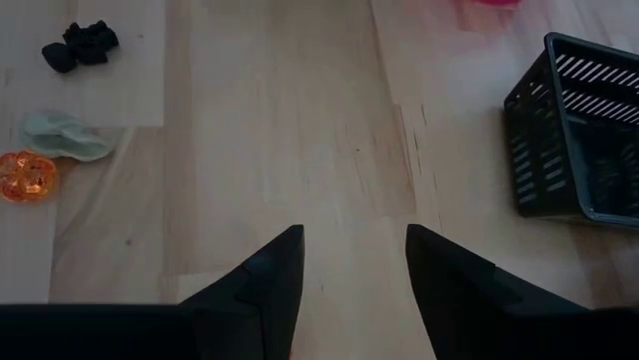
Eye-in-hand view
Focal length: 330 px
In the camera's view, would moving the gripper a little to the left bring it sideways nearer to the orange pumpkin?
yes

In the camera's view, which direction should the gripper travel to get farther from the orange pumpkin, left or right?
right

